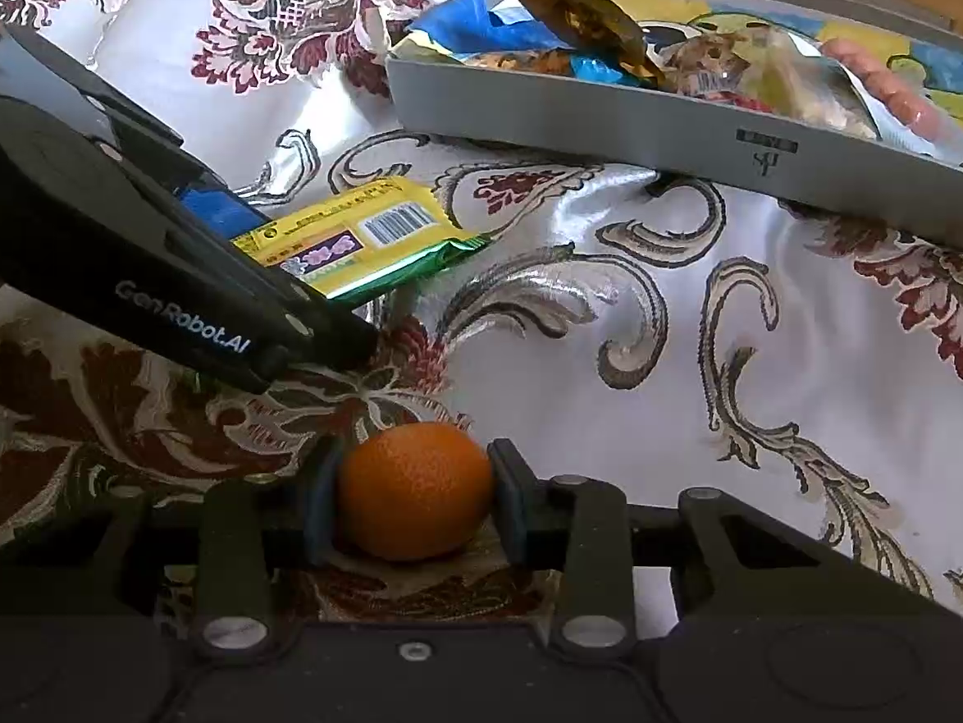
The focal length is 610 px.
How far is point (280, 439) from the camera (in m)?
0.169
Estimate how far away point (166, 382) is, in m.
0.182
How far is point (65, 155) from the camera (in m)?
0.104
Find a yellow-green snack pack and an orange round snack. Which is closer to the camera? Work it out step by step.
Yellow-green snack pack: pixel (378, 236), depth: about 20.6 cm
Orange round snack: pixel (415, 488), depth: about 11.3 cm
Compare the depths: 11.3 < 20.6
Closer to the camera: orange round snack
